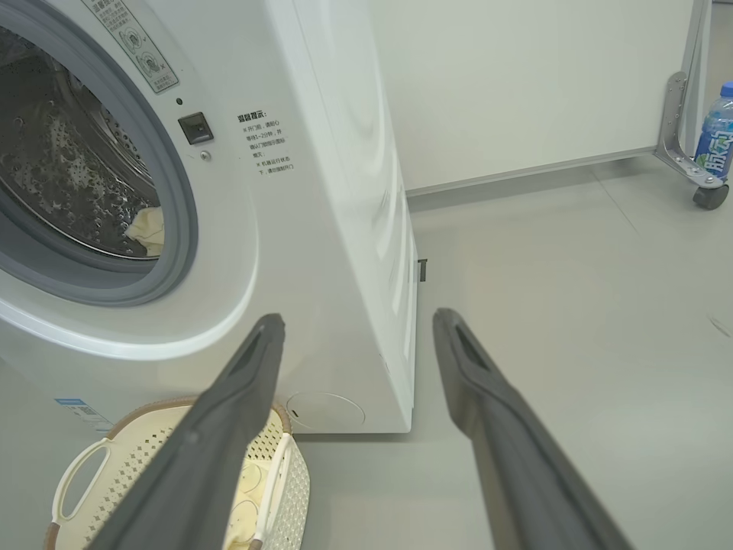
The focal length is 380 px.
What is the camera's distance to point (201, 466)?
0.063 metres

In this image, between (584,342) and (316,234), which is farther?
(584,342)

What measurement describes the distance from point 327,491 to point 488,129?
0.782 meters

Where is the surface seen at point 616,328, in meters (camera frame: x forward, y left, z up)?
(0.602, -0.399, -0.086)

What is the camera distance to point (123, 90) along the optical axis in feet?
0.925

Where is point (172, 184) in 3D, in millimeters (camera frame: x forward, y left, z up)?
(328, 170, 79)

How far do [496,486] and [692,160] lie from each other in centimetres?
102.9

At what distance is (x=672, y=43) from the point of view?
72.9 cm

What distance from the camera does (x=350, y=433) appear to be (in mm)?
571

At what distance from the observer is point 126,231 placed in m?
0.540

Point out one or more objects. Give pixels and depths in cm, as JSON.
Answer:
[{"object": "bottle", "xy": [718, 134], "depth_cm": 75.4}, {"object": "white panel", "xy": [522, 76], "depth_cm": 78.1}]

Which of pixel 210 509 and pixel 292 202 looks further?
pixel 292 202

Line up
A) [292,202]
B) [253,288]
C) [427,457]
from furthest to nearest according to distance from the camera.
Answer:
[427,457]
[253,288]
[292,202]

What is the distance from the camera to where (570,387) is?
1.784ft

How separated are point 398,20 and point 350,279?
0.631 m

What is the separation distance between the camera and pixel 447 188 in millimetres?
950

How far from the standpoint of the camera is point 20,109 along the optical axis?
49.3 centimetres

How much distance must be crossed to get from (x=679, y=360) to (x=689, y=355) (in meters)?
0.018
